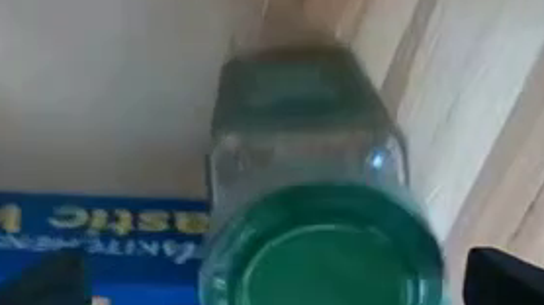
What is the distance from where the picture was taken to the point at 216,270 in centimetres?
11.2

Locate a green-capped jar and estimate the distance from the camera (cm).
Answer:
[323,280], 11.3 cm

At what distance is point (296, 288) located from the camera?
0.113 metres

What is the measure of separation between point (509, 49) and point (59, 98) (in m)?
0.148

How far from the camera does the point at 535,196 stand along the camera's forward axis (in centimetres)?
22.9

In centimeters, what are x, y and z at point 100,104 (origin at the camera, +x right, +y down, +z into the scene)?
(-5.8, -1.6, 21.2)

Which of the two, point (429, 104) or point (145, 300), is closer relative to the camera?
point (145, 300)

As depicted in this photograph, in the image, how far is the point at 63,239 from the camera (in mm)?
194

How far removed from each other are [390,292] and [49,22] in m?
0.143

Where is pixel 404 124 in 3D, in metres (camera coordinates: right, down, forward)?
(0.044, -0.009, 0.217)

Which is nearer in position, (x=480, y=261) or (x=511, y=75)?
(x=480, y=261)

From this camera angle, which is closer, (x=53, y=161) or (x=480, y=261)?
(x=480, y=261)

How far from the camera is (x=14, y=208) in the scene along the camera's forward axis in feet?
0.692

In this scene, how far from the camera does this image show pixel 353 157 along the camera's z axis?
12.6 cm

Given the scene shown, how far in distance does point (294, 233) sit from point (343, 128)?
0.101ft

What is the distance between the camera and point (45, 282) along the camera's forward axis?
8.7 cm

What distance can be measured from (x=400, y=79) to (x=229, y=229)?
116 millimetres

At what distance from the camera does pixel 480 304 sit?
4.06 inches
